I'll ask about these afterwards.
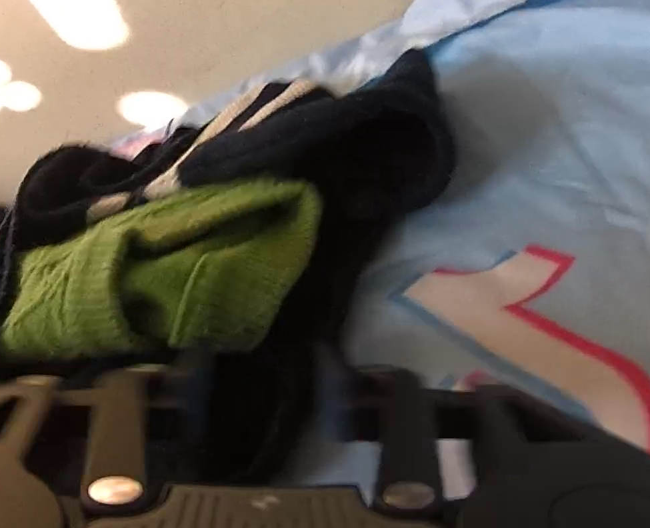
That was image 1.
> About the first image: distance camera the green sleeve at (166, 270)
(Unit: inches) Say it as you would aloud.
Seven inches.
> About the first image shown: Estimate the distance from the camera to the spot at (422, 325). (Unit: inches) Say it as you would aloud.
Six inches.
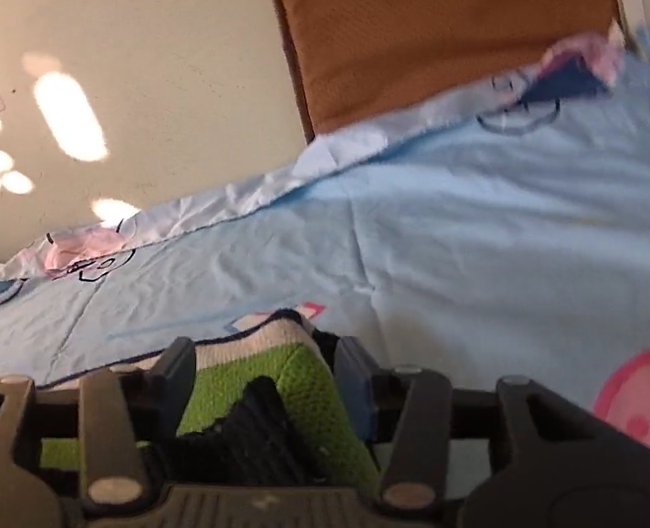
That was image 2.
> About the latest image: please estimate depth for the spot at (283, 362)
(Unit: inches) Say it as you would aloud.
Eight inches.
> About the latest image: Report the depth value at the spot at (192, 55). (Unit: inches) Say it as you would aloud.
Eighteen inches.
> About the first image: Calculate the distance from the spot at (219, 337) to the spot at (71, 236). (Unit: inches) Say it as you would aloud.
Four inches.
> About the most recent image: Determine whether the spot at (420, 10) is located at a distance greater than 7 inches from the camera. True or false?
True.
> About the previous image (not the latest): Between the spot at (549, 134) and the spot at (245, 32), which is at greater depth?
The spot at (245, 32).
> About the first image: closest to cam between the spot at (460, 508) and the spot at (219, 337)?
The spot at (460, 508).
